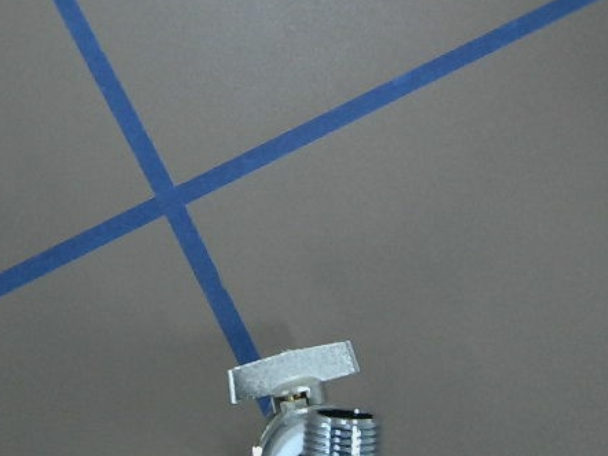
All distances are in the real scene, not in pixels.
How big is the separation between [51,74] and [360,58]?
0.495 feet

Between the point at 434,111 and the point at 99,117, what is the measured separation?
16.2 cm

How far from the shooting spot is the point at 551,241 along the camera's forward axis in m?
0.300

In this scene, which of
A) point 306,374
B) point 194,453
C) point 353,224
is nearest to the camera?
point 306,374

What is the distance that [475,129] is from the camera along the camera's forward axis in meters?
0.309

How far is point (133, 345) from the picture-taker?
0.929ft

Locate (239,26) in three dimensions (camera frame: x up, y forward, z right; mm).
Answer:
(100, 314, -32)

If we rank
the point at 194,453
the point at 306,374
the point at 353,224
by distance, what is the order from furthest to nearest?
the point at 353,224 > the point at 194,453 > the point at 306,374

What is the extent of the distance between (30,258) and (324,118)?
15.2cm

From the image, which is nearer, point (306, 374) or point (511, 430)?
point (306, 374)

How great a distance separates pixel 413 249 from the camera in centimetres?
29.6

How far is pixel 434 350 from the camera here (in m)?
0.288

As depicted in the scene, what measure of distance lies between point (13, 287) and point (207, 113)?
121 mm

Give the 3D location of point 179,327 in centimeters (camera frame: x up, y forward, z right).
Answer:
(-4.5, 28.5, -5.7)

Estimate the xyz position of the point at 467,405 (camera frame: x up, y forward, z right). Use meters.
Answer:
(-0.079, 0.284, 0.073)

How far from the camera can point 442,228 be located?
0.980 feet

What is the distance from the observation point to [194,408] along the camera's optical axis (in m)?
0.279

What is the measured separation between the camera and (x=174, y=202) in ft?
0.971

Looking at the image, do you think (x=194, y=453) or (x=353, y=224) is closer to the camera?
(x=194, y=453)

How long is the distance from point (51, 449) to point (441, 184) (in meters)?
0.213

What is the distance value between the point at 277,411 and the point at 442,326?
95mm

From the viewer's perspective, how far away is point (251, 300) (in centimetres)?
28.9

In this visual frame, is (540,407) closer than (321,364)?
No
